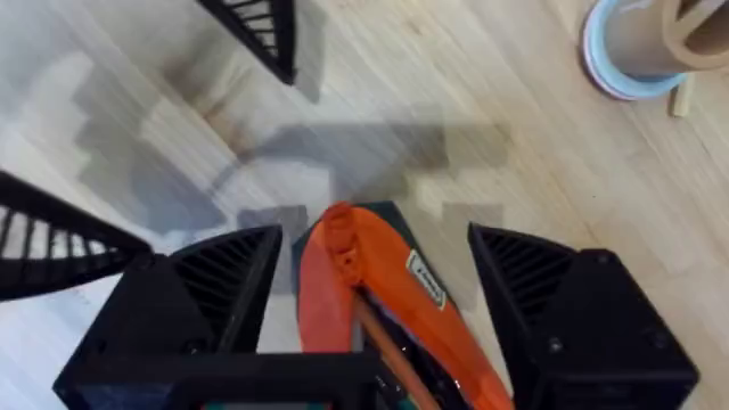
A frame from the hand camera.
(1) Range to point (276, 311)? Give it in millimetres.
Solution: 291
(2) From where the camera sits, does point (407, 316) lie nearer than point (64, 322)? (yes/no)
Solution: Yes.
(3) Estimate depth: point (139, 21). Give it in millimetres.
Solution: 263
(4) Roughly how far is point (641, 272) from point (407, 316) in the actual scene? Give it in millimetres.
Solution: 217
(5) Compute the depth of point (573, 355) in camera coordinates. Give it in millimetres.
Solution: 106
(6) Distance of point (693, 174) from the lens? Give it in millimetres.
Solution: 310
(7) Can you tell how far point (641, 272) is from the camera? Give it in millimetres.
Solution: 315
